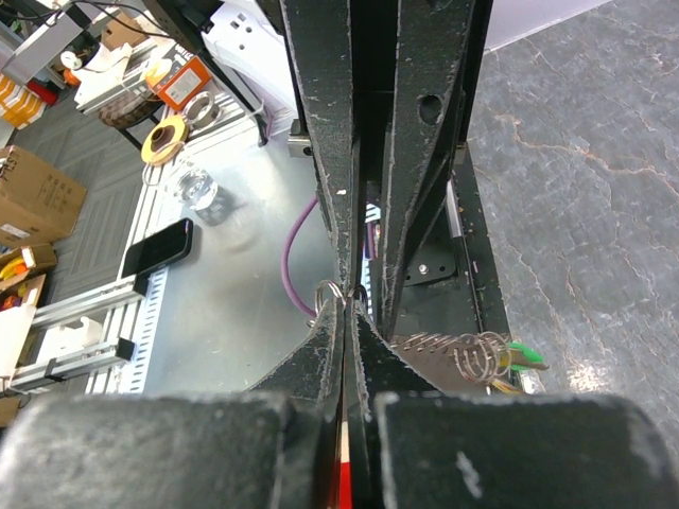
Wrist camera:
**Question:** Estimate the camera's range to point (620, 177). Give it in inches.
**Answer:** About 18 in

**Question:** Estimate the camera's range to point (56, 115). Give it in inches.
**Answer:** About 154 in

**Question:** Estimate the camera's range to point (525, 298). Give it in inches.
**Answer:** About 18 in

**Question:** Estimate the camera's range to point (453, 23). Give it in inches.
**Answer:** About 5 in

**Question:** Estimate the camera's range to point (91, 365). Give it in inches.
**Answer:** About 27 in

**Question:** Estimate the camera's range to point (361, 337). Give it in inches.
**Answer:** About 4 in

